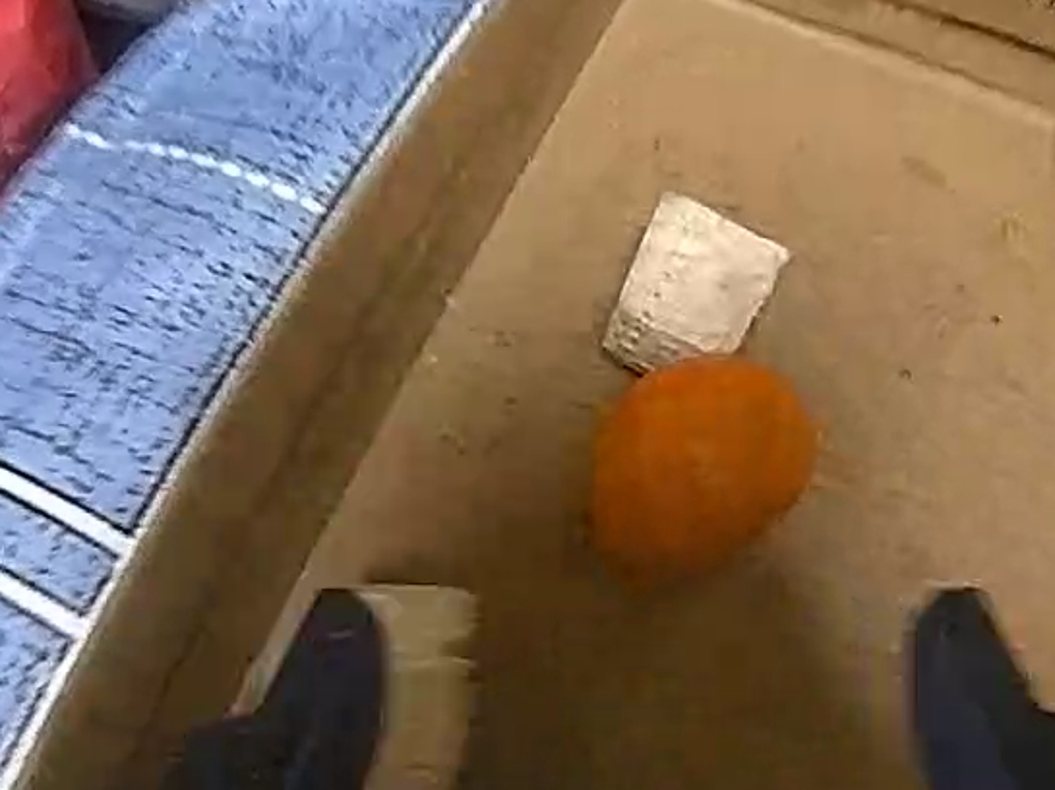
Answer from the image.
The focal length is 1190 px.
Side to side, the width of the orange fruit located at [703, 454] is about 3.5 centimetres.
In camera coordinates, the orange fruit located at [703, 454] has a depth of 15.9 centimetres.
